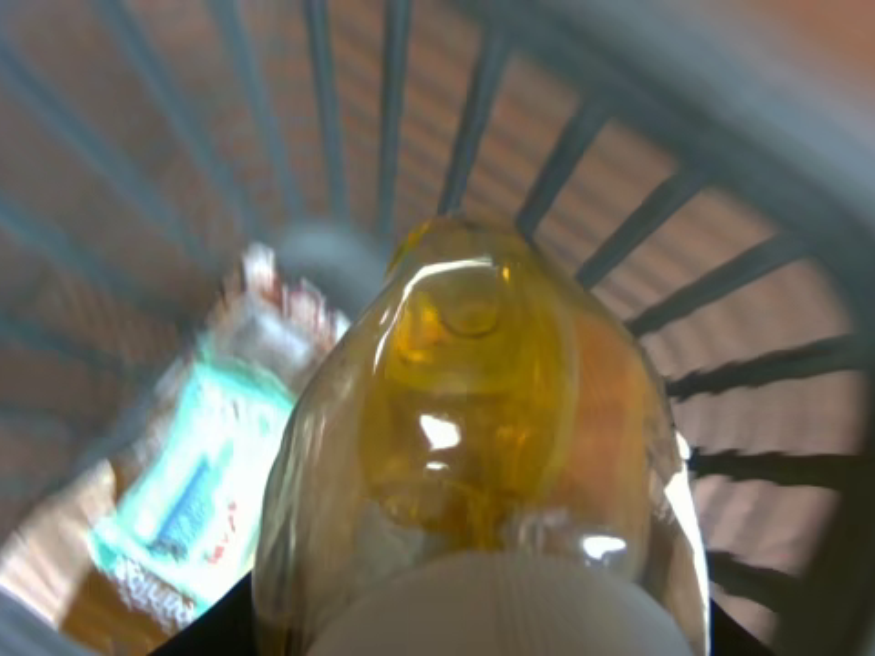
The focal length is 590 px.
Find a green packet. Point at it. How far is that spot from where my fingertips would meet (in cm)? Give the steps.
Where the fingertips would meet: at (463, 539), depth ~ 9.5 cm
Green packet: at (181, 529), depth ~ 27.9 cm
Ahead = object depth - fingertip depth = 27.9 - 9.5 = 18.4 cm
Right of the fingertips ~ -13.6 cm
Down from the fingertips ~ 6.1 cm
Distance = sqrt(ahead**2 + right**2 + down**2) = sqrt(18.4**2 + (-13.6)**2 + 6.1**2) = 23.7 cm
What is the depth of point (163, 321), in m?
0.320
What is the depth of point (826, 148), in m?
0.144
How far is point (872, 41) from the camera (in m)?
0.376
